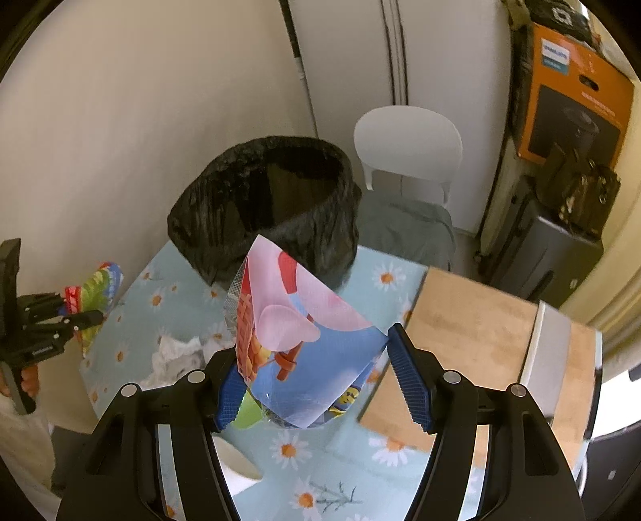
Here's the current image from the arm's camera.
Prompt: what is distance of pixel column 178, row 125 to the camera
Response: About 508mm.

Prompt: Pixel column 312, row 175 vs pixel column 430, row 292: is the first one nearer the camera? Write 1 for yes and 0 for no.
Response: 0

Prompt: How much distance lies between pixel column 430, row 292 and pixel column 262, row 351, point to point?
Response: About 300mm.

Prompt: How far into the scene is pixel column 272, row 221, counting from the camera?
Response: About 464mm.

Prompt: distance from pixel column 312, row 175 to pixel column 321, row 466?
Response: About 417mm.

